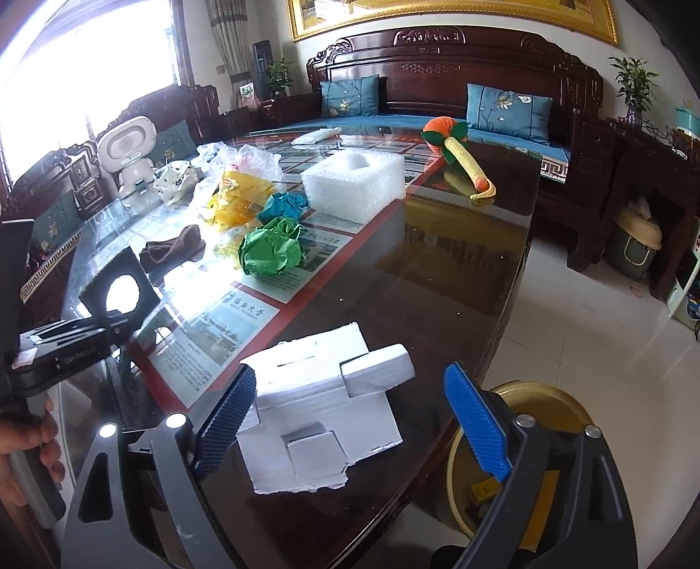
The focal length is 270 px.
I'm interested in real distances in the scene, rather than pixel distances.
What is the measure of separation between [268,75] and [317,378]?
2543 mm

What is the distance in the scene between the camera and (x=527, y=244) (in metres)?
0.23

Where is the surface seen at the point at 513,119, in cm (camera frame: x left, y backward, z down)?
(-84.4, -96.1, -89.0)

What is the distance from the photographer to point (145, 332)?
0.19 metres

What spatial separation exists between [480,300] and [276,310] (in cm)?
14.9

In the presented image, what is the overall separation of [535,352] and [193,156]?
2.42 m

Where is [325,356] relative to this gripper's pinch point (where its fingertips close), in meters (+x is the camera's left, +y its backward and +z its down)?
(0.012, -0.002, -0.005)

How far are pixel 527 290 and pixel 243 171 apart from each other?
38.66 inches

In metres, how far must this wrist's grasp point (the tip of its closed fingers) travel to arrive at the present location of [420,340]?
0.05

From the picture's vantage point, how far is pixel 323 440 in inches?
4.41

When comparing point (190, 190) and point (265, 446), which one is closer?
point (265, 446)

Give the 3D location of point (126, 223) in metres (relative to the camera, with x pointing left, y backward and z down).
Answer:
(0.518, -0.453, -0.164)

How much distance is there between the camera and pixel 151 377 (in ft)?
0.51

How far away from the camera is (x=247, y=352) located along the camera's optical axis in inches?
6.63

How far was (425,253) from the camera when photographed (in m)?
0.22

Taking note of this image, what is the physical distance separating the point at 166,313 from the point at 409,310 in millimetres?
211

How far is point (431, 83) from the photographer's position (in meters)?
1.24

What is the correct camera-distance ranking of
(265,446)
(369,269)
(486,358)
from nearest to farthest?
(265,446) → (486,358) → (369,269)

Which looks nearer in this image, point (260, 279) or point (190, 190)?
point (260, 279)

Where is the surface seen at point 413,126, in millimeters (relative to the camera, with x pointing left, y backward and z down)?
(-330, -1142, -849)

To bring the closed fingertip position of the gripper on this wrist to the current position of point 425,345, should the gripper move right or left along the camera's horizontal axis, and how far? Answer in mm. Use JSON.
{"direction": "right", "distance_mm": 46}

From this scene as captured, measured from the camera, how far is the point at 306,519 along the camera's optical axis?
0.300ft

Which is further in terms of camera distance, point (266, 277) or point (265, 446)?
point (266, 277)

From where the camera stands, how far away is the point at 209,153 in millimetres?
308

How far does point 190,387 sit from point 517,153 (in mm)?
718

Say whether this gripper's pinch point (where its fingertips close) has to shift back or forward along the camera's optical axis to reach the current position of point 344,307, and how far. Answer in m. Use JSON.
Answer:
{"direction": "forward", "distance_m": 0.059}

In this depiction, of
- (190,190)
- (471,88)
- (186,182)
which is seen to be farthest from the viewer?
(471,88)
